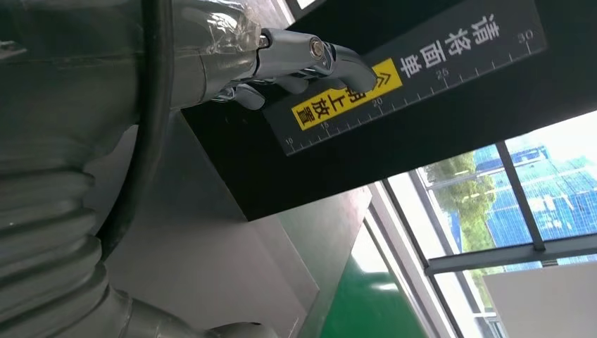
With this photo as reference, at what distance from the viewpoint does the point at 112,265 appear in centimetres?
19.6

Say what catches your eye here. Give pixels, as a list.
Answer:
- yellow label (345, 94)

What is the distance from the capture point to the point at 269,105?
251 mm

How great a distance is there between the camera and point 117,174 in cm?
21.7

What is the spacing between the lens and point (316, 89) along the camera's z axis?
22.8 cm
